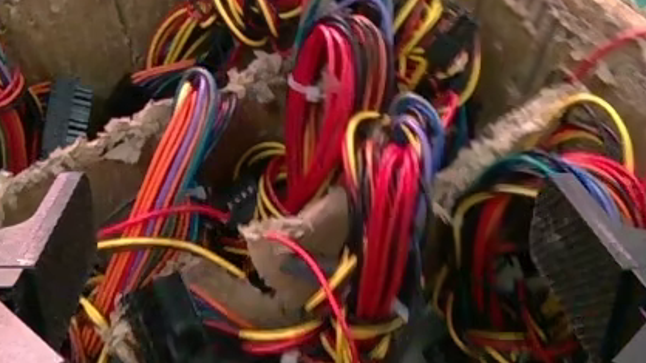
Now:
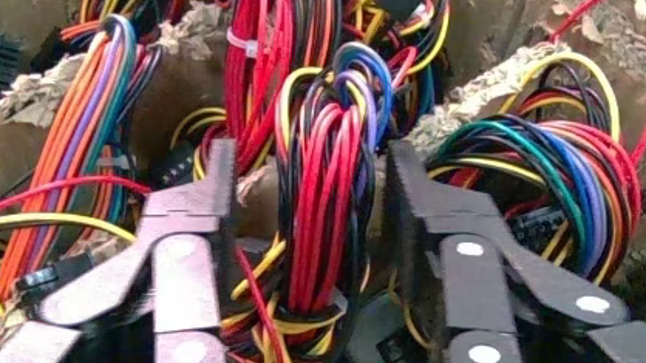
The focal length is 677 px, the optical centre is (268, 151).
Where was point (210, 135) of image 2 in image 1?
[273, 167]
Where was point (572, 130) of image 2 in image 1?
[593, 163]
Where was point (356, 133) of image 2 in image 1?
[415, 169]
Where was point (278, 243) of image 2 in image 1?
[348, 261]
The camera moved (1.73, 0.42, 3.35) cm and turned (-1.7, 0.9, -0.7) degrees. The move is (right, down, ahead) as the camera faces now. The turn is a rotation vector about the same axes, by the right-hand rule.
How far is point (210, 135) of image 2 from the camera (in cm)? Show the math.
Same point in image 1: (273, 167)
Lens distortion: small
Without the rotation = (273, 167) rotated by (1.7, -0.9, 0.7) degrees = (262, 147)
Parallax in x = 262 - 210 = 52 px
Pixels from centre = 262 - 268 = -6 px
Depth = (focal length × move right - pixels from centre × move ahead) / parallax = (677 × 1.73 - (-6) × 3.35) / 52 = (1171.21 - (-20.1)) / 52 = 1191.31 / 52 = 22.9 cm
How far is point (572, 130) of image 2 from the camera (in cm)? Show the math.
Same point in image 1: (593, 163)
Lens distortion: small
Without the rotation = (593, 163) rotated by (1.7, -0.9, 0.7) degrees = (580, 147)
Parallax in y = 147 - 130 = 17 px
Pixels from centre = 147 - 151 = -4 px
Depth = (focal length × move down - pixels from centre × move ahead) / parallax = (677 × 0.42 - (-4) × 3.35) / 17 = (284.34 - (-13.4)) / 17 = 297.74 / 17 = 17.5 cm
